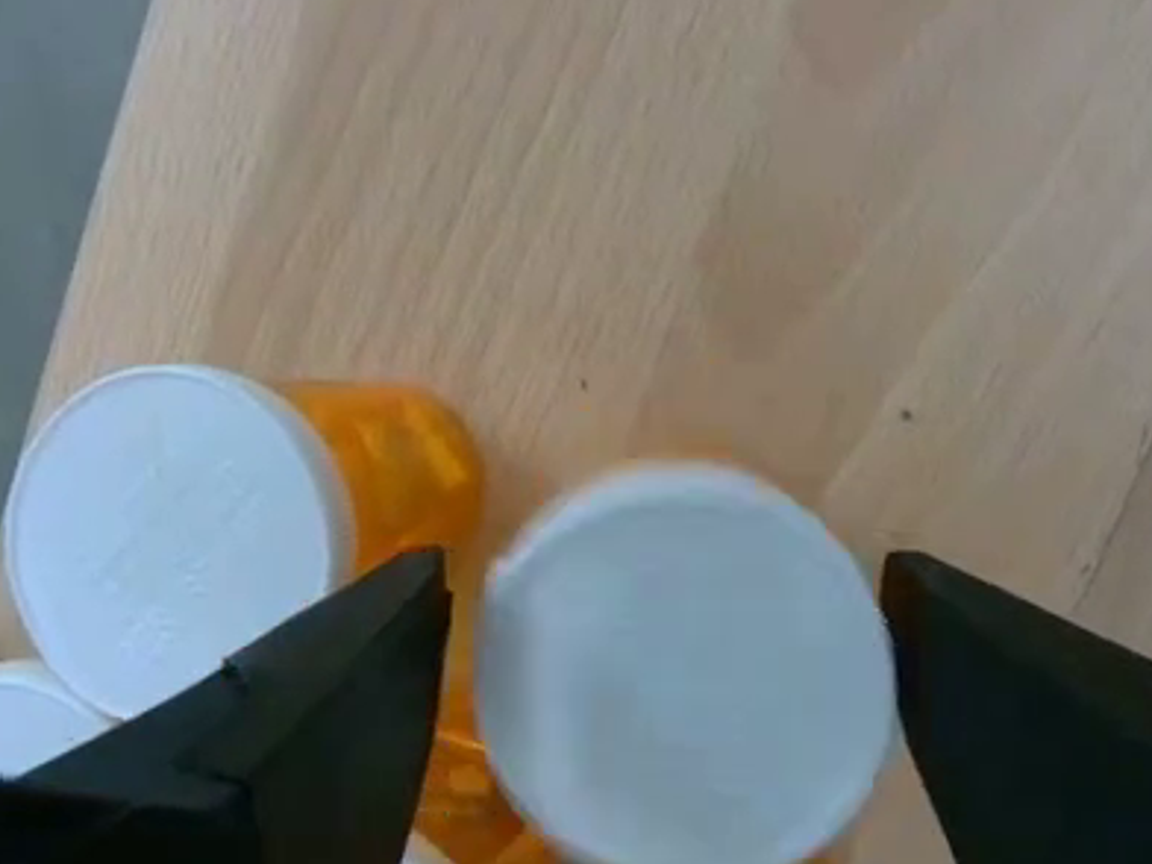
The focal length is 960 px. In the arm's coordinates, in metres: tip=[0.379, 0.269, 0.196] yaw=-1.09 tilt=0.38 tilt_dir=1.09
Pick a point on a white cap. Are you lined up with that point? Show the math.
White cap: pixel (677, 674)
Going straight down, the gripper lands at: (684, 596)
Offset right in the image ≈ 0.002 m
Offset up in the image ≈ -0.003 m
Image right, in the arm's axes = (cos(yaw), sin(yaw)) = (cos(-1.09), sin(-1.09)) = (0.462, -0.887)
Image up, in the arm's axes = (-sin(yaw), cos(yaw)) = (0.887, 0.462)
Move = offset right × image right + offset up × image up = 0.002 × (0.462, -0.887) + (-0.003) × (0.887, 0.462) = (-0.002, -0.003) m
New position = tip + move = (0.379, 0.269) + (-0.002, -0.003) = (0.377, 0.266) m
Length of the move = √((-0.002)² + (-0.003)²) = 0.004 m
Lined up (within 0.02 m)? 0.004 < 0.02, so yes
